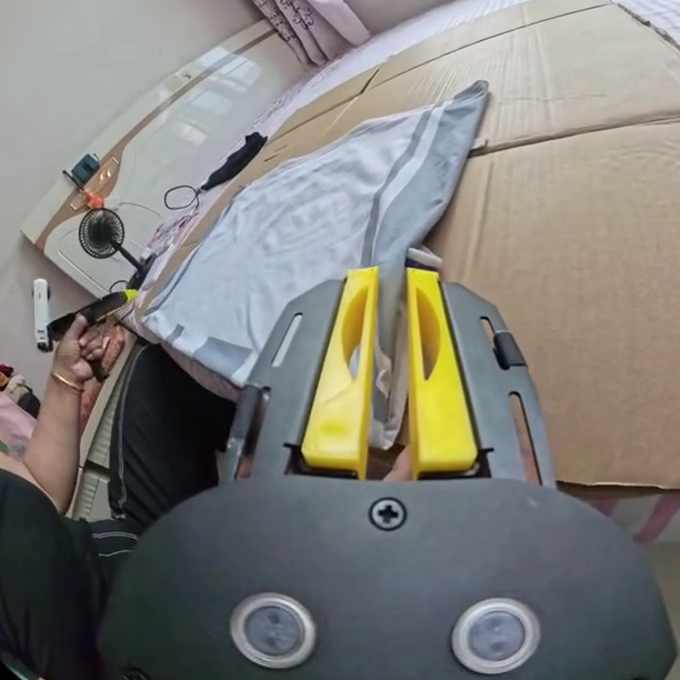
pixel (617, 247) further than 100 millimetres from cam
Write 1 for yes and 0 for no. 1
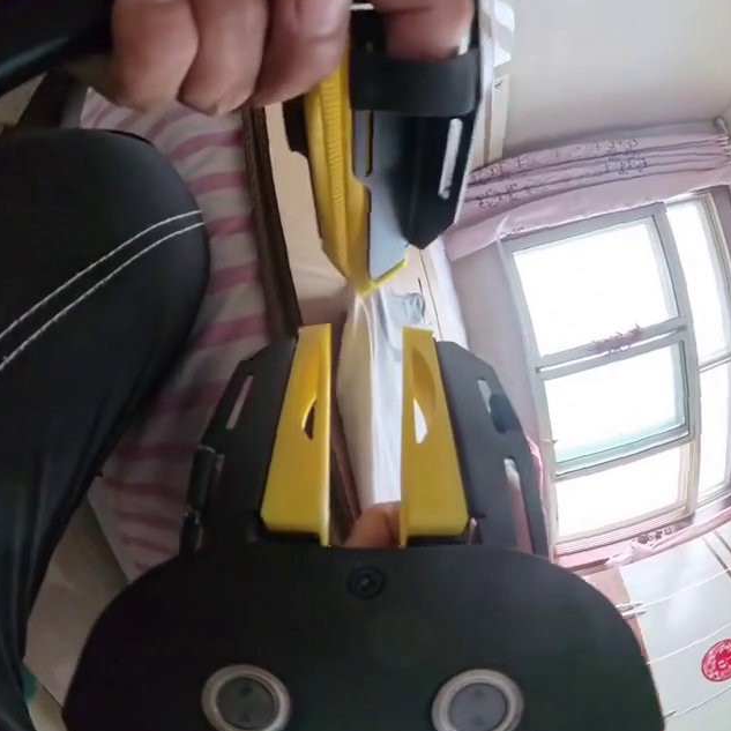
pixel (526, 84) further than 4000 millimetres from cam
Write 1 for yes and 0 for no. 0
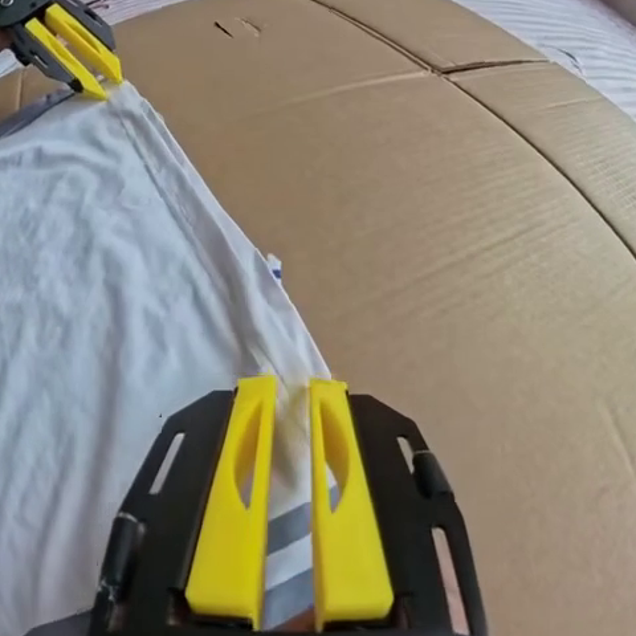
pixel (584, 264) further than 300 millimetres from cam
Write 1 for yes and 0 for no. 1
